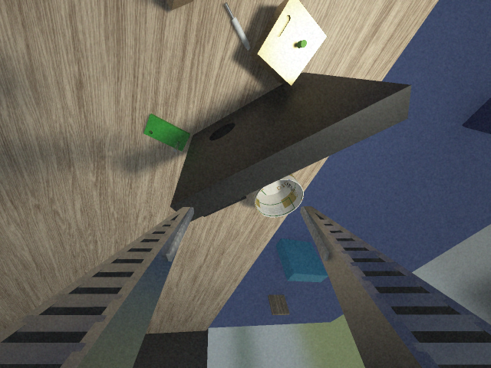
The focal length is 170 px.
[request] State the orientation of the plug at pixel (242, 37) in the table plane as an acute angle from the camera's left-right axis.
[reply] 55 deg
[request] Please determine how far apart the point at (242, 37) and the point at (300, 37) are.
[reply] 3.2 in
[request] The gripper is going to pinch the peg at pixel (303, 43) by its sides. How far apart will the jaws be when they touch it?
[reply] 0.3 in
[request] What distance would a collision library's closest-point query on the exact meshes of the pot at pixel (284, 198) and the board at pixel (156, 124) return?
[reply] 6.2 in
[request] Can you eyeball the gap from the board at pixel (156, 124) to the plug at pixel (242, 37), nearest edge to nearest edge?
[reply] 6.4 in
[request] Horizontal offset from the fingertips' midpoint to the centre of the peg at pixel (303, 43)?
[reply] 5.1 in
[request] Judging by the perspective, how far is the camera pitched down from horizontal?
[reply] 54 deg
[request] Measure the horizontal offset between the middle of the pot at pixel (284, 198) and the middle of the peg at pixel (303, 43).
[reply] 9.8 in
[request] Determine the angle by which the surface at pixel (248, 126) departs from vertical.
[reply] 0 deg
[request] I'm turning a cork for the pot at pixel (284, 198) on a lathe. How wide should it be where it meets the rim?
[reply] 3.9 in
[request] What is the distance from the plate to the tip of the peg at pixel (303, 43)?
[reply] 0.5 in
